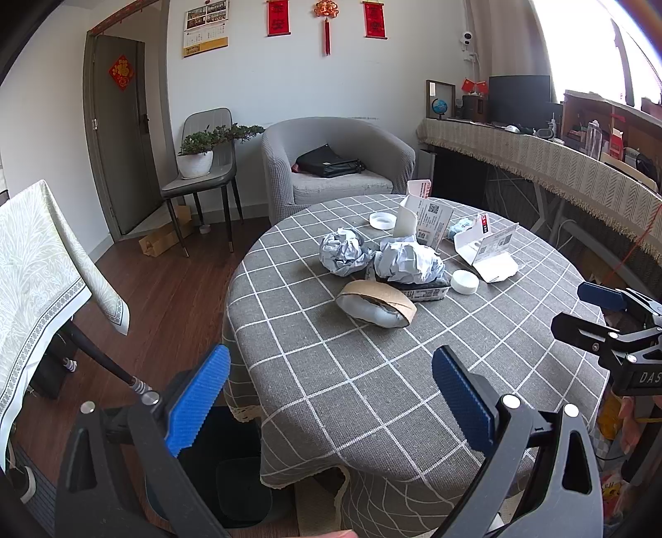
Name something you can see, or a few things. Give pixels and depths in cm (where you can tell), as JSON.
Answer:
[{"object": "white ring", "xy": [382, 219]}, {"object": "potted plant", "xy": [199, 157], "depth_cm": 114.9}, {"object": "flattened brown cardboard roll", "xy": [375, 304], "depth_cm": 19.7}, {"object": "round table", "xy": [372, 393], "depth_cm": 15.4}, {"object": "grey armchair", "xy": [339, 166], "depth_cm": 122.4}, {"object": "cloth-covered side table", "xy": [41, 269]}]

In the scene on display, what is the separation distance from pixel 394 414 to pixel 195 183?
135.0cm

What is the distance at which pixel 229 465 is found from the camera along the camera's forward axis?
0.47 m

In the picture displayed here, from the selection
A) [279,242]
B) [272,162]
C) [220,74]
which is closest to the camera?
[279,242]

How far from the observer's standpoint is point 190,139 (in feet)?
3.48

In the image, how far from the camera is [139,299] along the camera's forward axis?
1036 mm

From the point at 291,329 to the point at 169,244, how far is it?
64.36 inches

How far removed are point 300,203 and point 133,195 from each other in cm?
199.9

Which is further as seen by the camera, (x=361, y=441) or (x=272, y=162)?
(x=272, y=162)

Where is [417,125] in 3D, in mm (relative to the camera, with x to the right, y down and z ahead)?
(623, -1048, 1493)

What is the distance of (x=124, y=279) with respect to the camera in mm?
1189

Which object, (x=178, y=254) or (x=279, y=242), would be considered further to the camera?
(x=178, y=254)

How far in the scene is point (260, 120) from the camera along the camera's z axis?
1.38 meters

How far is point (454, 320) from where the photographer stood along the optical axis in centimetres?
20.5

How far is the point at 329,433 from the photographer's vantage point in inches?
5.15

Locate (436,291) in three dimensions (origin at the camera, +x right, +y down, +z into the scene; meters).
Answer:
(0.098, 0.016, 0.218)

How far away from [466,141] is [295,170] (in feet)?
3.18

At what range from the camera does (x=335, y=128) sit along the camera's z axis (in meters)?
1.38
